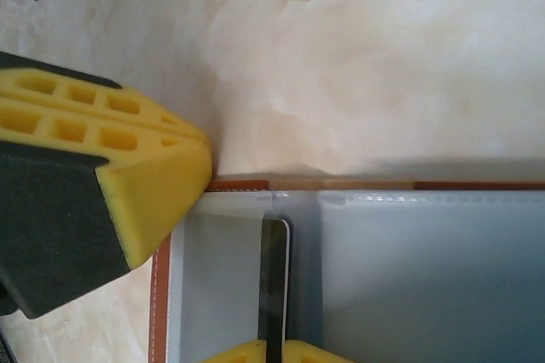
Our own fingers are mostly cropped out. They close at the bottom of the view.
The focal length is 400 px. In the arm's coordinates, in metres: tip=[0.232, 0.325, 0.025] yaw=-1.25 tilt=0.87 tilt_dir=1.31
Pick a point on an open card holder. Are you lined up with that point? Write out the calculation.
Open card holder: at (433, 298)
Going straight down, the gripper lands at: (308, 348)
Offset right in the image ≈ 0.031 m
Offset up in the image ≈ 0.017 m
Image right, in the arm's axes = (cos(yaw), sin(yaw)) = (cos(-1.25), sin(-1.25)) = (0.315, -0.949)
Image up, in the arm's axes = (-sin(yaw), cos(yaw)) = (0.949, 0.315)
Move = offset right × image right + offset up × image up = 0.031 × (0.315, -0.949) + 0.017 × (0.949, 0.315) = (0.026, -0.024) m
Goal = tip + move = (0.232, 0.325) + (0.026, -0.024) = (0.258, 0.301) m
Distance to move = √(0.026² + (-0.024)²) = 0.035 m
Lined up (within 0.02 m)? 0.035 ≥ 0.02, so no
